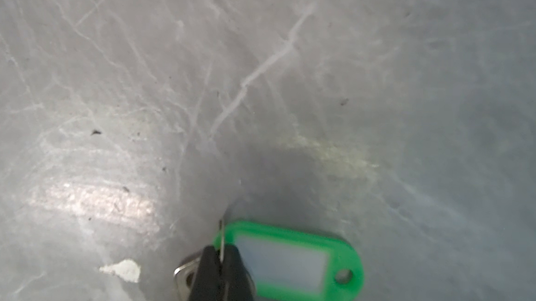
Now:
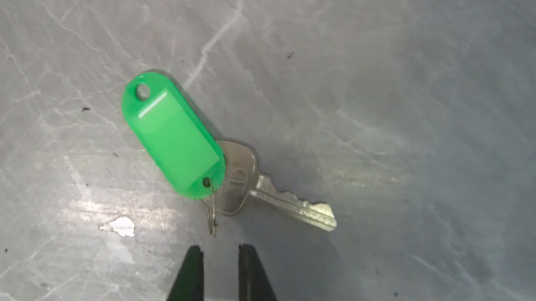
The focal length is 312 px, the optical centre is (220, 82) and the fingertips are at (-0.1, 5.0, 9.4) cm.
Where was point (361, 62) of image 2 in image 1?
[424, 120]
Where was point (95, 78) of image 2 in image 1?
[111, 98]
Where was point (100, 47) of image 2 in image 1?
[120, 63]
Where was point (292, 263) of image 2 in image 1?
out of view
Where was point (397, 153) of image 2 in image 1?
[449, 227]
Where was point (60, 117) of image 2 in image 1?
[65, 137]
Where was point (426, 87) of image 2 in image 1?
[492, 158]
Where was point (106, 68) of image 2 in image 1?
[125, 88]
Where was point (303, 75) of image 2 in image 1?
[356, 127]
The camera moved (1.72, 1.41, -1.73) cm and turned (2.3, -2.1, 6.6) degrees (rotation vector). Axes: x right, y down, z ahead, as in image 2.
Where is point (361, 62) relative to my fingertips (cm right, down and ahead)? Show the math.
In image 1: (424, 120)
Lens distortion: small
With the camera's turn undone = (424, 120) rotated by (-2.3, 2.1, -6.6) degrees = (446, 109)
Parallax in x = 446 - 361 = 85 px
Pixels from centre = 446 - 220 = 226 px
Depth = (focal length · move right - pixels from centre · move ahead) / parallax = (312 · 1.72 - 226 · (-1.73)) / 85 = (536.64 - (-390.98)) / 85 = 927.62 / 85 = 10.9 cm
Right of the camera = (x - centre x) · depth / focal length = (361 - 220) · 10.9 / 312 = 4.9 cm
Down from the camera = (y - centre y) · depth / focal length = (62 - 82) · 10.9 / 312 = -0.7 cm
From the fingertips = (right, down, depth) - fingertips = (4.9, -0.7, 10.9) - (-0.1, 5.0, 9.4) = (5.0, -5.7, 1.5) cm
Would closing now pinch that exact spot? no
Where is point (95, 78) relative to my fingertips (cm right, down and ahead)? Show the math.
In image 1: (111, 98)
Lens distortion: small
With the camera's turn undone = (111, 98) rotated by (-2.3, 2.1, -6.6) degrees = (127, 122)
Parallax in y = 122 - 78 = 44 px
Pixels from centre = 122 - 82 = 40 px
Depth = (focal length · move down - pixels from centre · move ahead) / parallax = (312 · 1.41 - 40 · (-1.73)) / 44 = (439.92 - (-69.2)) / 44 = 509.12 / 44 = 11.6 cm
Right of the camera = (x - centre x) · depth / focal length = (95 - 220) · 11.6 / 312 = -4.6 cm
Down from the camera = (y - centre y) · depth / focal length = (78 - 82) · 11.6 / 312 = -0.1 cm
From the fingertips = (right, down, depth) - fingertips = (-4.6, -0.1, 11.6) - (-0.1, 5.0, 9.4) = (-4.5, -5.1, 2.2) cm
Would closing now pinch that exact spot? no
